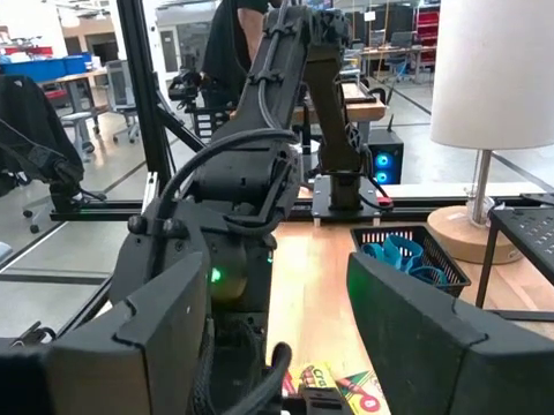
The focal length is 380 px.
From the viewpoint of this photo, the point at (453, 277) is 0.476 metres away.
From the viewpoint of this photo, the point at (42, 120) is 2.426 metres away.
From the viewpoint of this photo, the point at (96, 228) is 2.668 metres away.
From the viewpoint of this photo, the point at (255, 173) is 0.268 metres away.
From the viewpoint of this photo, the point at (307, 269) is 0.580 metres away.
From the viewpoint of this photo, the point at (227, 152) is 0.285 metres away.
